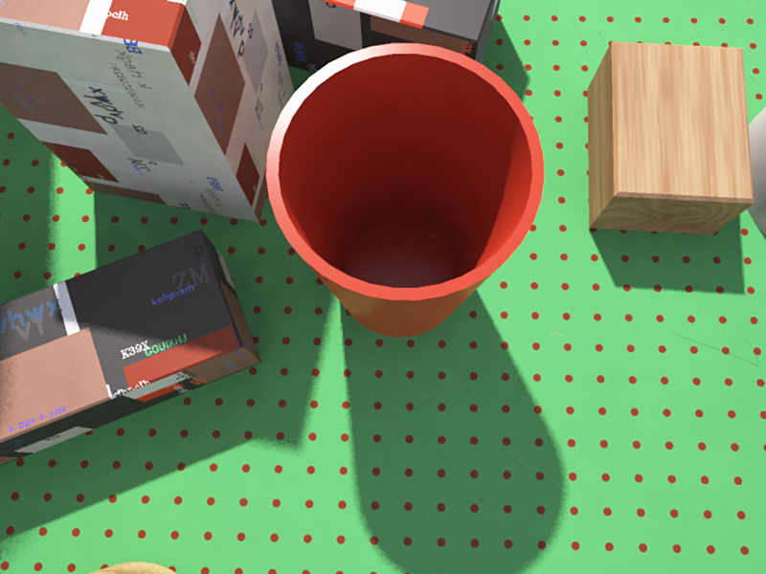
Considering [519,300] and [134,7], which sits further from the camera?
[519,300]

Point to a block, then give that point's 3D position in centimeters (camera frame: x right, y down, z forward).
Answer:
(668,139), at (10.1, -5.2, 25.5)

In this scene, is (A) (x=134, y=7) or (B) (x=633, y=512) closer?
(A) (x=134, y=7)

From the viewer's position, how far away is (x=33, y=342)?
239 mm

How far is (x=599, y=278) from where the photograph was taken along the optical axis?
280 millimetres

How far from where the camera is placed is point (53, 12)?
0.17 meters

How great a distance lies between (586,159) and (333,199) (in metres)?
0.12

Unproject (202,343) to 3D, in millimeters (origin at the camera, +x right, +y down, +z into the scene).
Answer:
(-59, 19, 238)

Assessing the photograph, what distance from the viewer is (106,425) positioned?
26.7 centimetres

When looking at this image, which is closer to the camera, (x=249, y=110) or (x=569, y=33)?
(x=249, y=110)

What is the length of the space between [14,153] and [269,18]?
128mm

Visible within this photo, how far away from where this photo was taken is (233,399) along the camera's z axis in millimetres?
269

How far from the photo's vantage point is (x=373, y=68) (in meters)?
0.19

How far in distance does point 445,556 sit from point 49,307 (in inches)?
6.32

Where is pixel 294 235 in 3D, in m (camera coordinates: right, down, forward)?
(-0.022, -0.013, 0.177)

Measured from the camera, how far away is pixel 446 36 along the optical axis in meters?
0.25

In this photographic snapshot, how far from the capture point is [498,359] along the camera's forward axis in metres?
0.27

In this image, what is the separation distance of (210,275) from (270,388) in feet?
0.17
